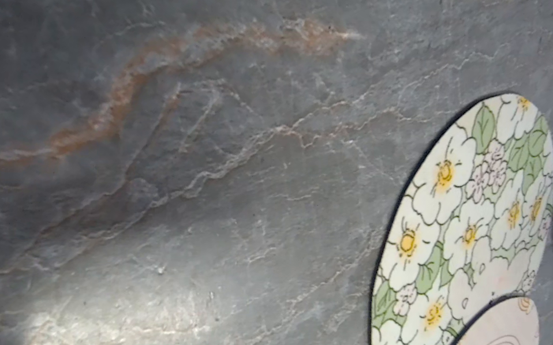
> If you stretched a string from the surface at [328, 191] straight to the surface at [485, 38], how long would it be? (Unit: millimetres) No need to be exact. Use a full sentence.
The vector from the surface at [328, 191] to the surface at [485, 38] has a length of 113 mm.
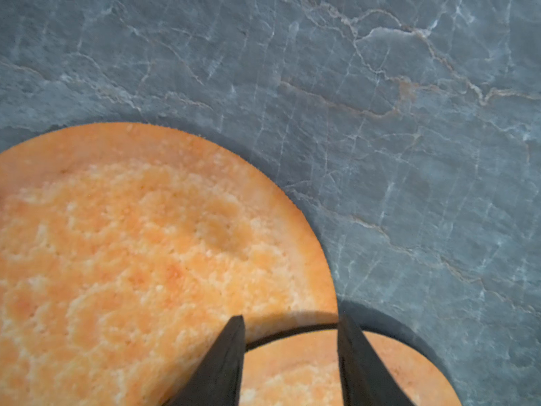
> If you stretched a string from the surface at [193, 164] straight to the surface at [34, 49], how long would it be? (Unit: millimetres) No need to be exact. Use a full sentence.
The vector from the surface at [193, 164] to the surface at [34, 49] has a length of 83 mm.
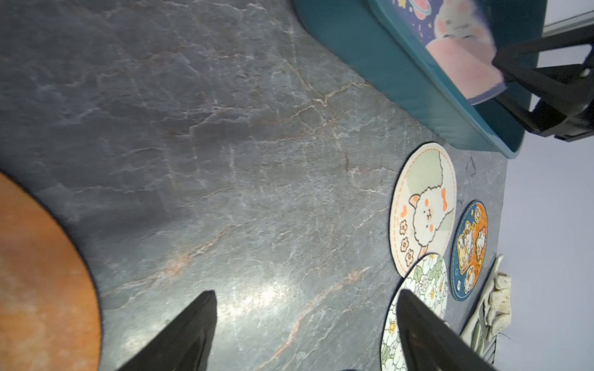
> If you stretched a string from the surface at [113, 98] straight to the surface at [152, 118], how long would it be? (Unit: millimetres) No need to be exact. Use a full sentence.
The vector from the surface at [113, 98] to the surface at [152, 118] has a length of 17 mm.
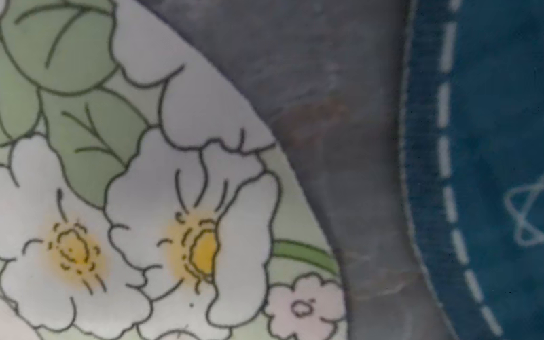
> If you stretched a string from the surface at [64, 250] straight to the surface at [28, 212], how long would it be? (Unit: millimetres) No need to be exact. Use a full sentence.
The vector from the surface at [64, 250] to the surface at [28, 212] has a length of 11 mm.
